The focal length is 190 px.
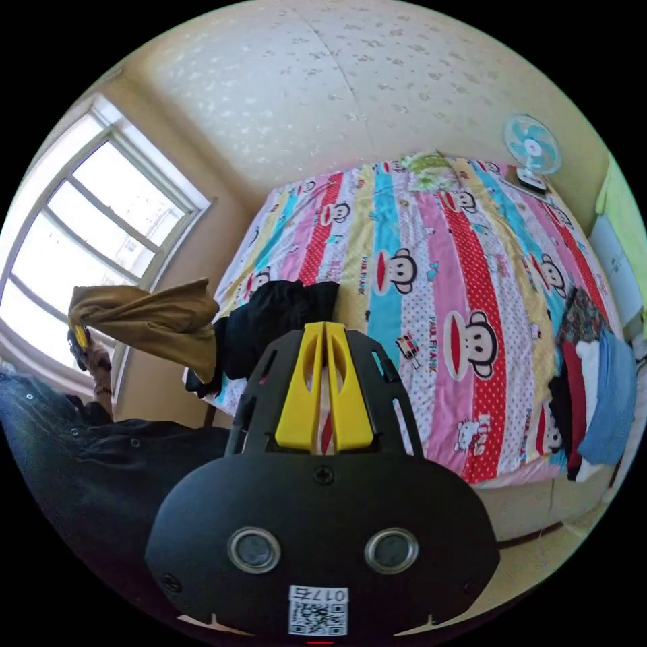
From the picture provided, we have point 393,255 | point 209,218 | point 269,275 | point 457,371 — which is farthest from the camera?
point 209,218

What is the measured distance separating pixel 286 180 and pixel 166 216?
113.7cm

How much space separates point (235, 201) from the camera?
1510 mm

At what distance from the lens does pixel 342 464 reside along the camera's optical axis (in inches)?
1.86

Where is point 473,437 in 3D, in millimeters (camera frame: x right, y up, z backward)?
(392, -275, -339)

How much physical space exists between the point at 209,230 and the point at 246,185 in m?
0.57

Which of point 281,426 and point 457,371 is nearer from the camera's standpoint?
point 281,426

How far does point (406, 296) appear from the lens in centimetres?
59.1

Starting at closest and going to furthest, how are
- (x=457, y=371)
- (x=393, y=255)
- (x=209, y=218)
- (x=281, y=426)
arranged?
(x=281, y=426)
(x=457, y=371)
(x=393, y=255)
(x=209, y=218)

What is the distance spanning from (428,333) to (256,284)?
0.81m

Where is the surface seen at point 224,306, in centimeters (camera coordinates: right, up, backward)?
(-52.0, 12.1, -94.5)

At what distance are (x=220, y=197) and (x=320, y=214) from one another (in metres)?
1.17

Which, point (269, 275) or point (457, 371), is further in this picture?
point (269, 275)

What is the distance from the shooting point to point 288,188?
1331mm

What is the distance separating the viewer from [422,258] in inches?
24.30

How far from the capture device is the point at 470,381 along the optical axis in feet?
1.33

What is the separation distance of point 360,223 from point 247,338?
72.4 cm

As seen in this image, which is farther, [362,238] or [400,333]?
[362,238]

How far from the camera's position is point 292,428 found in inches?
2.42

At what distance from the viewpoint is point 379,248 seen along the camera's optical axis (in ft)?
2.32

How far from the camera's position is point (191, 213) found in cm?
134.4

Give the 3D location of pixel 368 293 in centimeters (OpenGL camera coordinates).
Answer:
(16.9, 12.6, -64.7)

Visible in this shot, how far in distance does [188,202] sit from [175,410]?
183.9 cm
